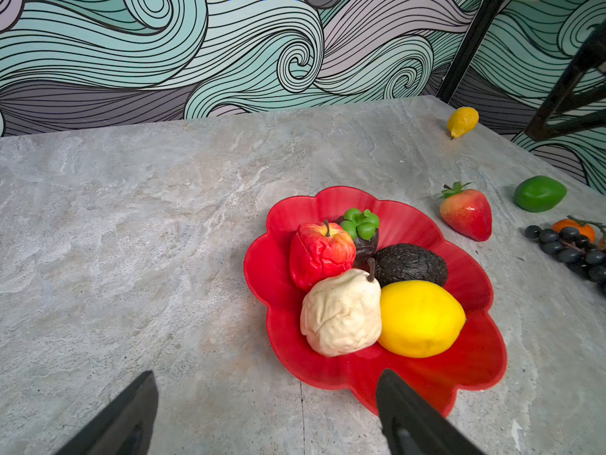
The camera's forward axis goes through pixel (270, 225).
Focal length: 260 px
1. Please determine the vector pointing from the gripper's fingertips to the red apple, with components in m along the camera axes (x right, y down, z forward).
(0.055, -0.038, 0.162)
2. What translation vector, in m, points from the camera to the blackish avocado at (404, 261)? Axes: x right, y down, z forward.
(0.147, 0.027, 0.272)
3. Using the camera axes x right, y down, z forward, what are the x, y, z coordinates of the yellow lemon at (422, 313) in m?
(0.138, 0.066, 0.227)
